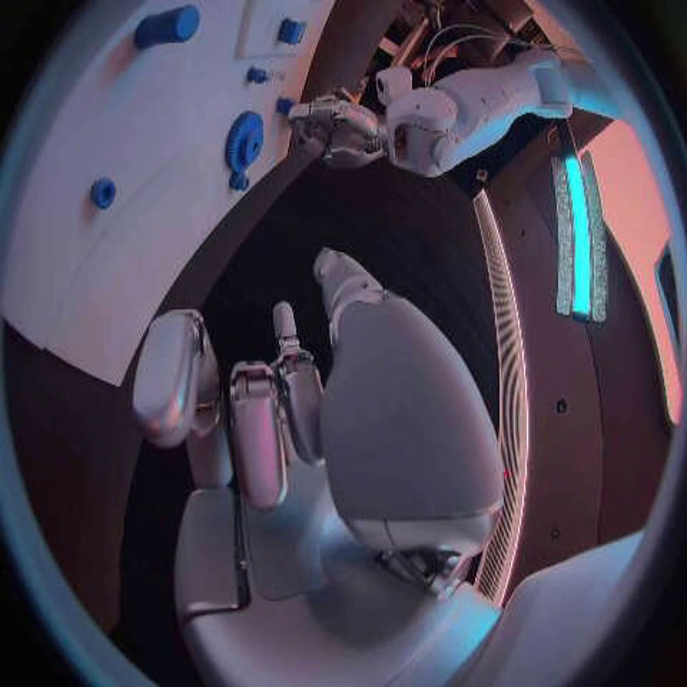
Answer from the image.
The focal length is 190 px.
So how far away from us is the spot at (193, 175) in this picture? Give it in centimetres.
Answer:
around 12.7 cm
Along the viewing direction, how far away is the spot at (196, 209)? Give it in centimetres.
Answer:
around 15.7 cm
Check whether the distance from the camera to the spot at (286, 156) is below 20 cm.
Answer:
nope
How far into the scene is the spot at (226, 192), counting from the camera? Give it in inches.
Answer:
around 7.6 in
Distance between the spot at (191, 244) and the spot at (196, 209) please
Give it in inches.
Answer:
around 1.4 in
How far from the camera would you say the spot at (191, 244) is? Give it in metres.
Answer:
around 0.175 m
